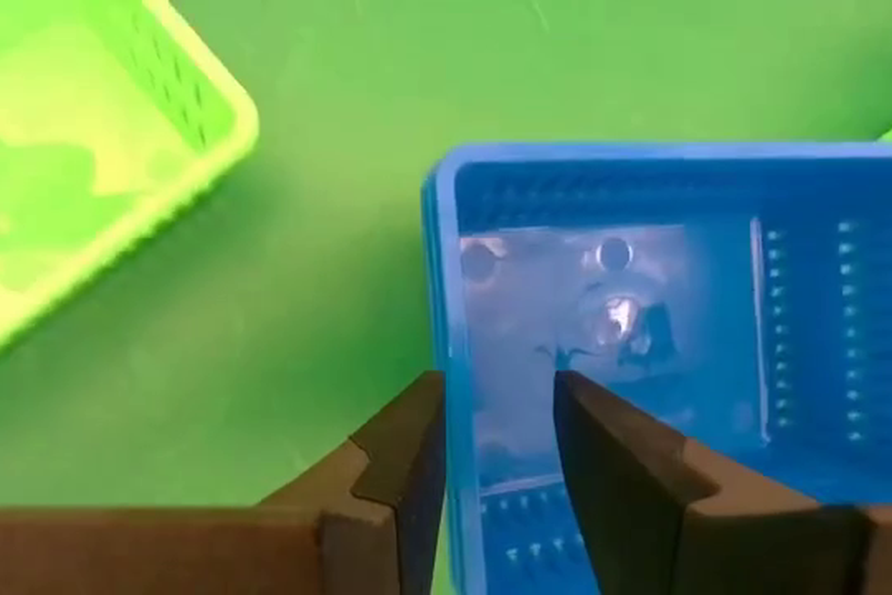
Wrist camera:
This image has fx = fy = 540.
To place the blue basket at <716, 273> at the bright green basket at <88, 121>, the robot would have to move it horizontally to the left in the image.
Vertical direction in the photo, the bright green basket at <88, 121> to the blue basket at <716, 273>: down.
